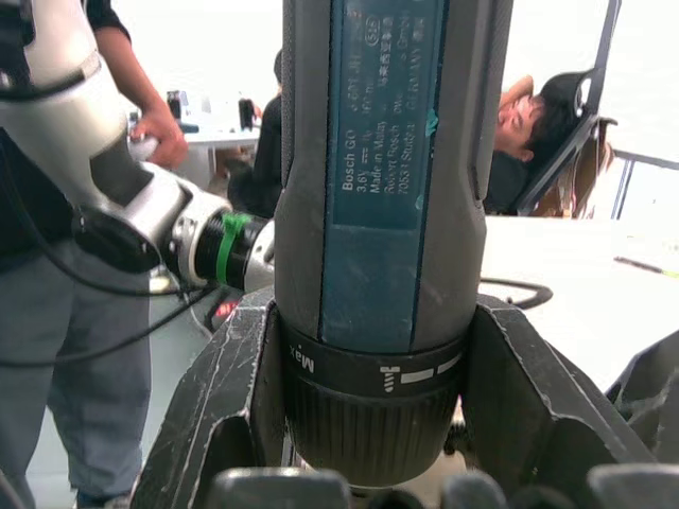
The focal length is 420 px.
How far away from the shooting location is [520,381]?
63 millimetres

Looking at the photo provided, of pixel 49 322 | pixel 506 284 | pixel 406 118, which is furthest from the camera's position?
pixel 49 322

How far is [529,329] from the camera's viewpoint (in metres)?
0.07

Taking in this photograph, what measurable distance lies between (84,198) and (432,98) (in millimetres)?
270

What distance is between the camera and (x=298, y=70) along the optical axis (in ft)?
0.21

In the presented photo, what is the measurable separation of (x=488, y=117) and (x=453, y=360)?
4.2 centimetres

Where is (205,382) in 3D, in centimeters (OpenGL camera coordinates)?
(-2.1, -1.9, -6.3)

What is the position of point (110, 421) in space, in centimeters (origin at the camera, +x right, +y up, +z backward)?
(-42.2, -30.4, -74.9)

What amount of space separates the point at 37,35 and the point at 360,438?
0.834ft

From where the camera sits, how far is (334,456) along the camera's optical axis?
8.0cm

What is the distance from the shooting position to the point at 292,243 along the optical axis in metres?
0.07

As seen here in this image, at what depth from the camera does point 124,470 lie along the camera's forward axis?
2.629 feet

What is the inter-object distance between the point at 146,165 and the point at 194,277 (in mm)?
86

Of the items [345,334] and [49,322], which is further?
[49,322]

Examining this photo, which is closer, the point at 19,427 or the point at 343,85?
the point at 343,85

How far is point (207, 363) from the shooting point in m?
0.07

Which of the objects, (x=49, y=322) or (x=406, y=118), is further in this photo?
(x=49, y=322)

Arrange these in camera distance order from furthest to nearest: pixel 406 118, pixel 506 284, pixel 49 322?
pixel 49 322 → pixel 506 284 → pixel 406 118

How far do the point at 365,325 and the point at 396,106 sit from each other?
1.36 inches

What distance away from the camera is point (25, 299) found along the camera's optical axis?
50.6 centimetres

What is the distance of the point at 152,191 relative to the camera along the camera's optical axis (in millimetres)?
280

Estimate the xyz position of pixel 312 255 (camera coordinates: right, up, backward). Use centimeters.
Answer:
(-0.5, 0.0, -6.8)

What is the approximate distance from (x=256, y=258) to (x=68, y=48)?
15.5cm
